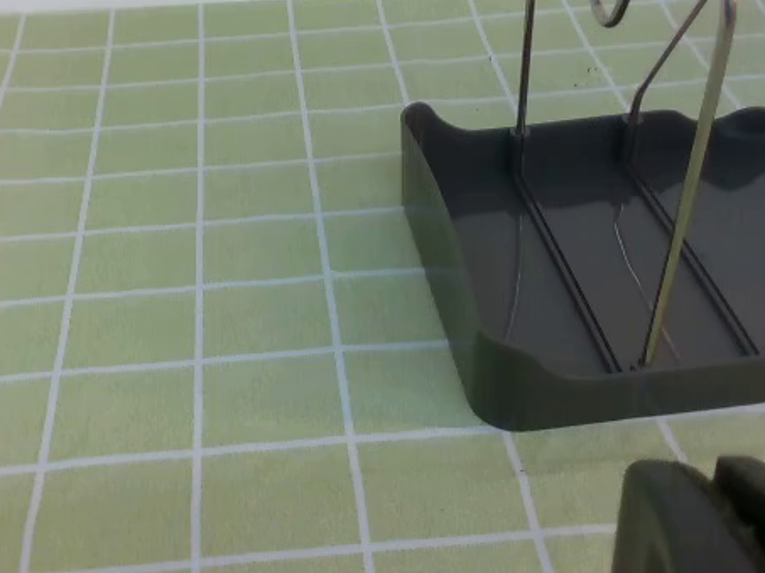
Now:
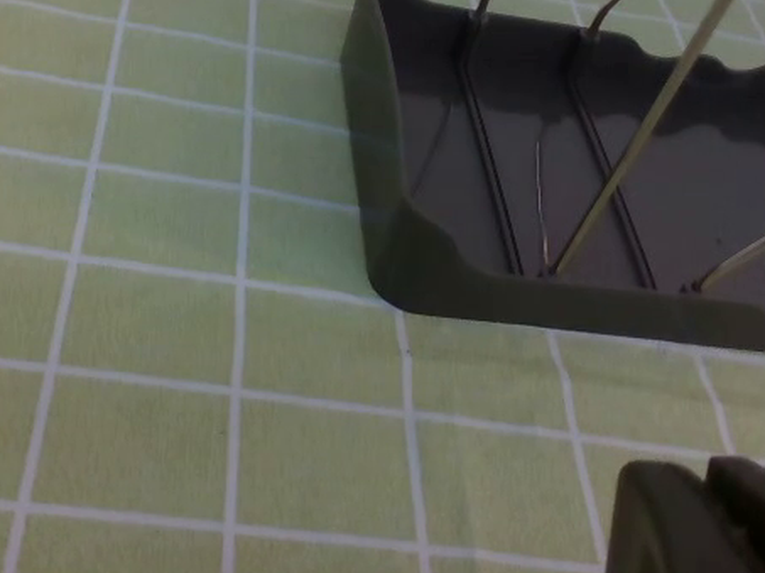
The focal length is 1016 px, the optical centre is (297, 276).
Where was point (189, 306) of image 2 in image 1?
[308, 474]
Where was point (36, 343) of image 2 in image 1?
[178, 542]
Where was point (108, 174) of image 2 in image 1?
[213, 367]
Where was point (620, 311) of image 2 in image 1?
[723, 383]
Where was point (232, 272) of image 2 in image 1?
[341, 432]
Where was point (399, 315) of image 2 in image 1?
[507, 436]
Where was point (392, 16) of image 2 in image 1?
[436, 156]
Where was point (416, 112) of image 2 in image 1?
[483, 233]
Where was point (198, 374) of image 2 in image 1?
[328, 538]
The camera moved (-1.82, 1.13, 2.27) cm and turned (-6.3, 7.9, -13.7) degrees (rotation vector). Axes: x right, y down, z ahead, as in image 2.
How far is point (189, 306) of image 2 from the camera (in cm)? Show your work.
Same point in image 1: (308, 474)
Lens distortion: small
Corrected for the turn = (308, 474) rotated by (6.3, -7.9, 13.7) degrees = (135, 343)
Shift in x = 135 - 189 = -54 px
Pixels from centre = 135 - 297 = -162 px
Depth = (focal length * move right - pixels from centre * move ahead) / shift = (1016 * (-1.82) - (-162) * 2.27) / (-54) = (-1849.12 - (-367.74)) / (-54) = -1481.38 / (-54) = 27.4 cm
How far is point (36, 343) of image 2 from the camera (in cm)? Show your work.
Same point in image 1: (178, 542)
Lens distortion: small
Corrected for the turn = (178, 542) rotated by (6.3, -7.9, 13.7) degrees = (-10, 380)
Shift in x = -10 - 36 = -46 px
Pixels from centre = -10 - 297 = -307 px
Depth = (focal length * move right - pixels from centre * move ahead) / shift = (1016 * (-1.82) - (-307) * 2.27) / (-46) = (-1849.12 - (-696.89)) / (-46) = -1152.23 / (-46) = 25.0 cm
